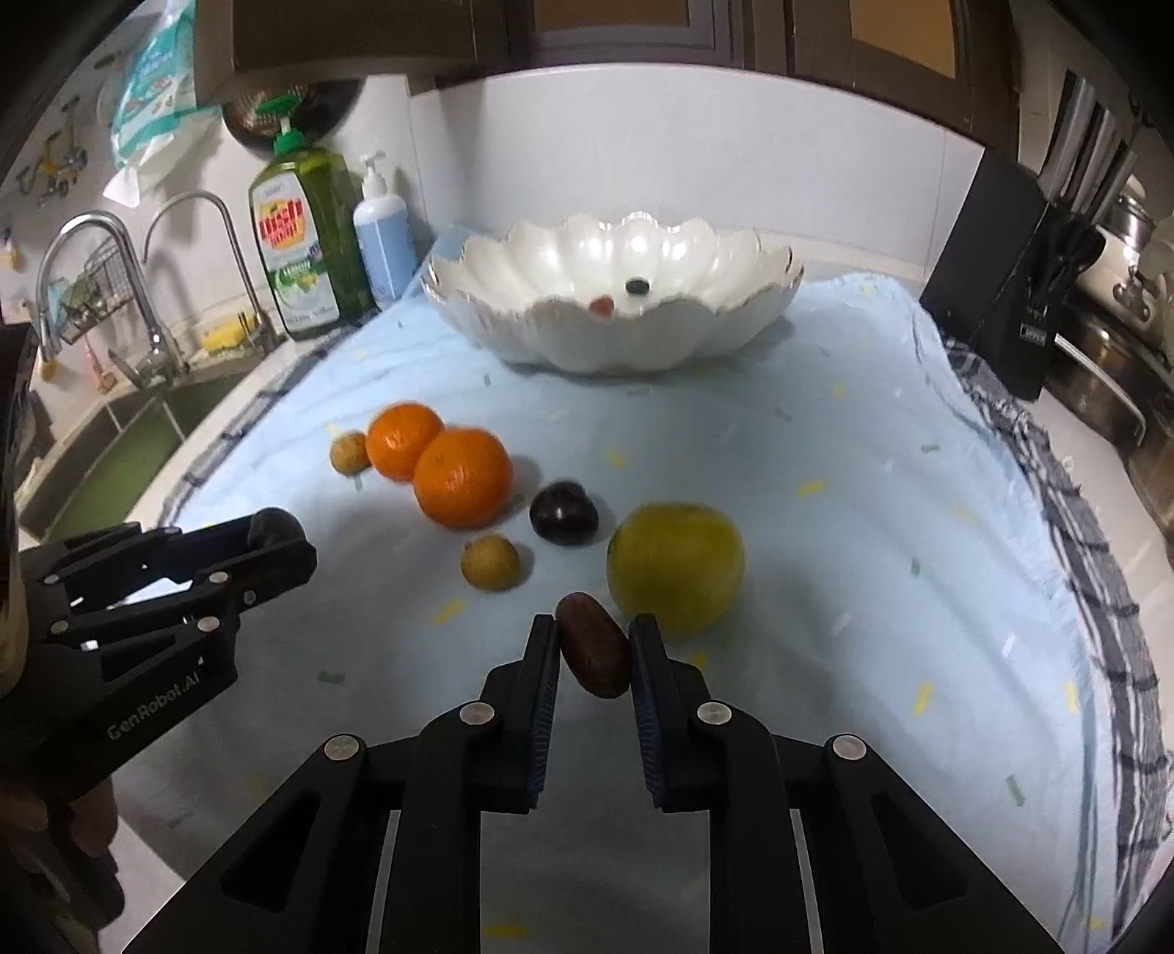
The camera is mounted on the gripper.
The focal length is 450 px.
The yellow fruit @ x=674, y=558 and the reddish-brown oblong fruit @ x=596, y=650 are 44 mm apart.
Edge to edge, the yellow fruit @ x=674, y=558 spans 45 mm.
